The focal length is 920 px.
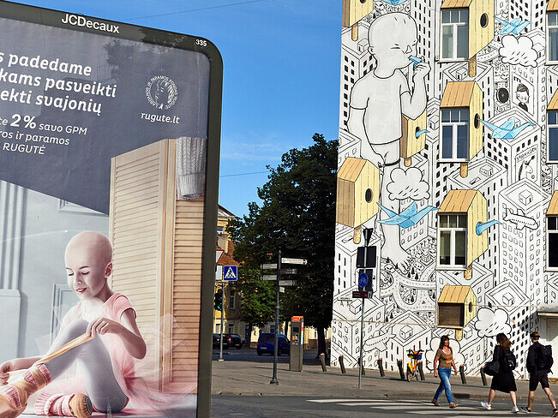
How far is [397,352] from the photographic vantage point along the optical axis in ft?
116

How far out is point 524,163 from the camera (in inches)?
1357

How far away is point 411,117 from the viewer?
35635mm

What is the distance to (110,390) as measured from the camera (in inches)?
160

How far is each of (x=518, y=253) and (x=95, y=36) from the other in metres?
31.9

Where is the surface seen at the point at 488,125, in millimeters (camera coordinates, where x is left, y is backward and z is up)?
(-7932, -34841, 3170)

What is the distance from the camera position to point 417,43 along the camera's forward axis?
3591cm

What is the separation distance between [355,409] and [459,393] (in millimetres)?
8248

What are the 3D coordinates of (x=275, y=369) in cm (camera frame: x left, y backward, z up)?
(9, -2515, -436)

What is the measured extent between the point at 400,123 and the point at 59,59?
3248 cm

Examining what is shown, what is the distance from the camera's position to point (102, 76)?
4079 mm

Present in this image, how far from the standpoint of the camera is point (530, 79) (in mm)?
34910

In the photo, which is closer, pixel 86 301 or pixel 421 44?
pixel 86 301

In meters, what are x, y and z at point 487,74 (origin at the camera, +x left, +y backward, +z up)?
(-7.96, -35.04, 5.12)

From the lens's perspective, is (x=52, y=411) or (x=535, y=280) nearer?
(x=52, y=411)

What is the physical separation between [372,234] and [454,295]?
403 centimetres

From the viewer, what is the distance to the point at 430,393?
25787mm

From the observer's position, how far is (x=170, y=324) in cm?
425

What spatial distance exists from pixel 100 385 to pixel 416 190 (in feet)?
105

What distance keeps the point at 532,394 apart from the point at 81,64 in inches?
674

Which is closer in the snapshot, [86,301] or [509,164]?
[86,301]
